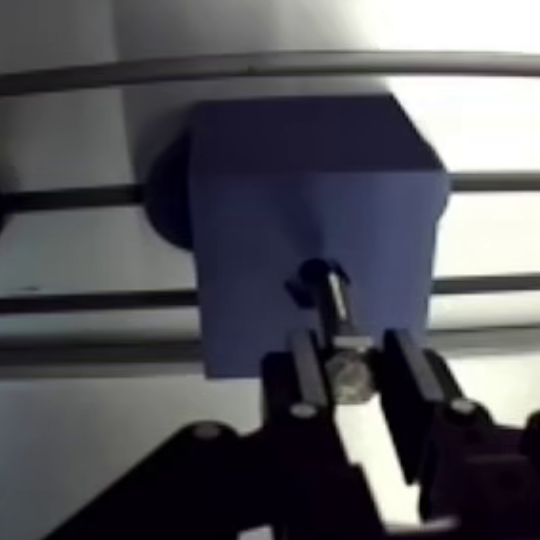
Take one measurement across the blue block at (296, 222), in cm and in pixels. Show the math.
Actual span ~ 8.1 cm
Edge pixels: (188, 249), (449, 184)
Apparent span = sqrt((449 - 188)**2 + (249 - 184)**2) = 269 px
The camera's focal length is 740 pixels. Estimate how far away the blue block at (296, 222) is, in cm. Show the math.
Depth = focal length * actual span / apparent span = 740 * 8.1 / 269 = 22.3 cm
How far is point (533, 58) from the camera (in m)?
0.259
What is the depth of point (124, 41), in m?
0.253
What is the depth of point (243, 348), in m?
0.240
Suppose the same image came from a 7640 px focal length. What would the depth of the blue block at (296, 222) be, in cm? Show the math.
Depth = focal length * actual span / apparent span = 7640 * 8.1 / 269 = 230.1 cm
